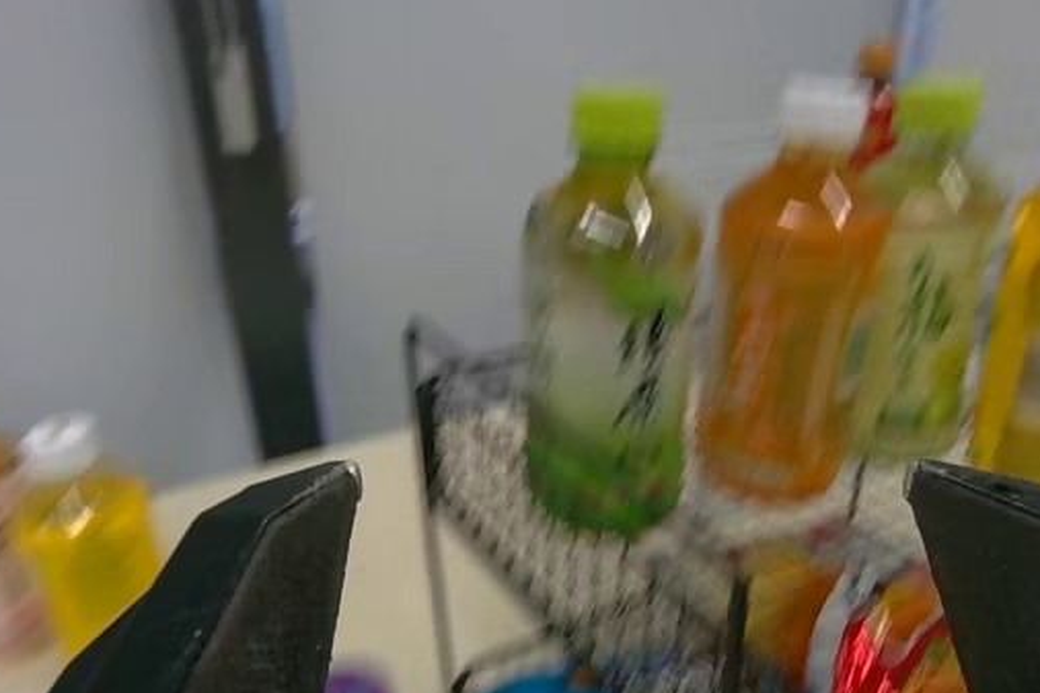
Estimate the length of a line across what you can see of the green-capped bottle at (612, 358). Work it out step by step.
Physical size ≈ 15.8 cm
Opposite edges: (612, 89), (612, 529)
Size in the image = 529 - 89 = 440 px
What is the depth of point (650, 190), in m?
0.27
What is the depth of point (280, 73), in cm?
68.9
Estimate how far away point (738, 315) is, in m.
0.29
